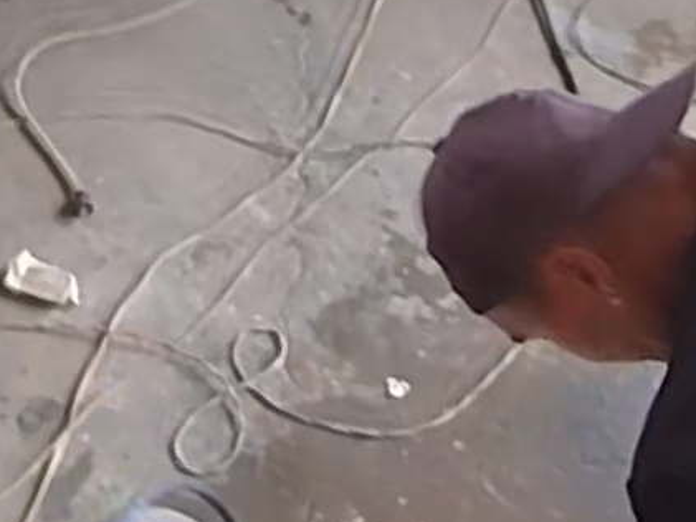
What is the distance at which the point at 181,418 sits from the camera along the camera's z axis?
1874 mm

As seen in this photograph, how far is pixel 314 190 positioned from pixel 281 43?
0.473 meters

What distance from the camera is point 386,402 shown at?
1.955 m

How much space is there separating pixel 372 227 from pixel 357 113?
0.322 meters

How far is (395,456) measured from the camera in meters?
1.871

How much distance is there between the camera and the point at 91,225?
6.924ft

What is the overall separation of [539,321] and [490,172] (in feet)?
0.451

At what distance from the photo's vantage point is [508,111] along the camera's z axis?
2.812 feet

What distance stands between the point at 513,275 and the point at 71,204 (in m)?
1.444

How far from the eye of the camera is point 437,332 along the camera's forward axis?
2065 millimetres

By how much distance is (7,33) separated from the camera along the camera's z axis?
2.421m

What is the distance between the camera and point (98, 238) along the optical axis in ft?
6.863

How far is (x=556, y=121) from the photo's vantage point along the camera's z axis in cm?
83.0

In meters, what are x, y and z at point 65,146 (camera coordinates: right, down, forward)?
(-0.587, -0.239, 2.249)

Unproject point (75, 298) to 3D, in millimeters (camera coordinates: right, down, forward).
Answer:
(-499, 68, 1980)

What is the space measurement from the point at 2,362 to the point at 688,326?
138.9cm

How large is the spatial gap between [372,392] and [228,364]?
262 millimetres

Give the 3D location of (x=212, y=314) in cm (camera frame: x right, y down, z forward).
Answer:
(-25.2, 9.9, 201.7)
